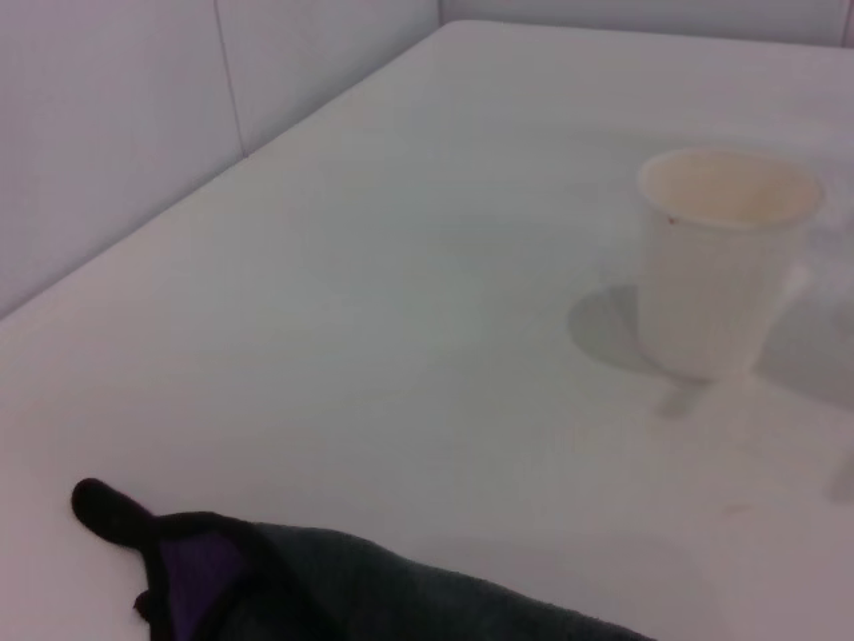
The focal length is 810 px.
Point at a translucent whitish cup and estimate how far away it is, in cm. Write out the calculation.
Pixel: (727, 212)
Endpoints: (730, 150), (730, 373)
Size in pixels = 373 - 150 = 223 px
True size ≈ 9.7 cm
Distance from the camera = focal length * true size / size in pixels = 810 * 9.7 / 223 = 35.2 cm
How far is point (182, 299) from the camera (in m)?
0.42
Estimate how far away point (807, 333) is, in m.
0.39
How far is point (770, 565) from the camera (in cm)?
27.4
